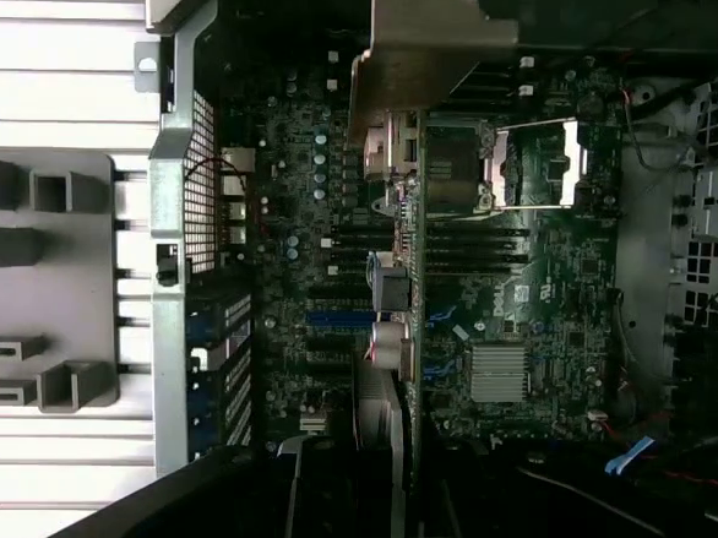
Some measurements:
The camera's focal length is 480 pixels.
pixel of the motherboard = column 510, row 288
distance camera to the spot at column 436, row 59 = 8.2 cm.
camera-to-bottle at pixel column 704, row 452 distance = Bottle not found.
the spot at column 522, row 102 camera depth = 36.8 cm.
